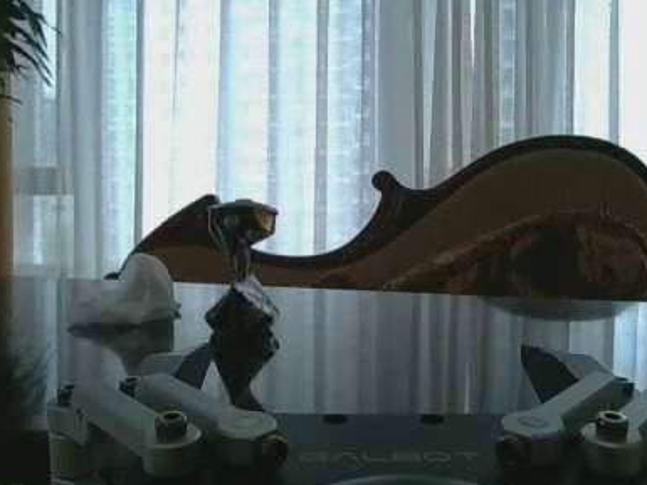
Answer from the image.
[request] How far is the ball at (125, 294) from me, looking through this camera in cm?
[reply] 52 cm.
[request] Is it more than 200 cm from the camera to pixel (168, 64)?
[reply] Yes.
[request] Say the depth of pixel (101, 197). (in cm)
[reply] 274 cm.
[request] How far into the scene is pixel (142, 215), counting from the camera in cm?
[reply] 270 cm.
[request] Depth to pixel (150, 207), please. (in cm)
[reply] 269 cm.
